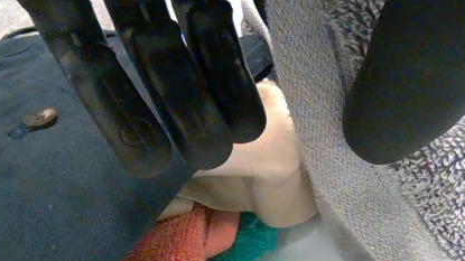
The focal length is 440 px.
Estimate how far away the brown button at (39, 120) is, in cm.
19.2
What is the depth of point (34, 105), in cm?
22.2
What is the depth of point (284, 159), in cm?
21.7
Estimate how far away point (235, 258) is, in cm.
22.9
